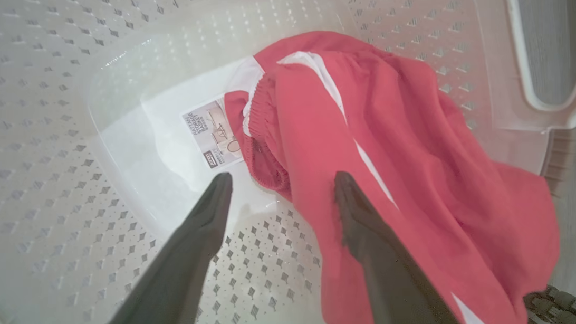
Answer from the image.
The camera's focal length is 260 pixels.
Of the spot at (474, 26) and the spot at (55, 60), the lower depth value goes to the spot at (474, 26).
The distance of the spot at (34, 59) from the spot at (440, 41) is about 24.4cm.
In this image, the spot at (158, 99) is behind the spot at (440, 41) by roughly 6.2cm.
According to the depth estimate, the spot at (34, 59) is 14.3cm from the camera.
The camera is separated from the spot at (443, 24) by 14.5cm.
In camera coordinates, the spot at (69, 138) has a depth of 19.0cm.
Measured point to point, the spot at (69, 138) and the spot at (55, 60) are 6.1cm apart.
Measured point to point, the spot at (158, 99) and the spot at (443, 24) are 21.5cm apart.
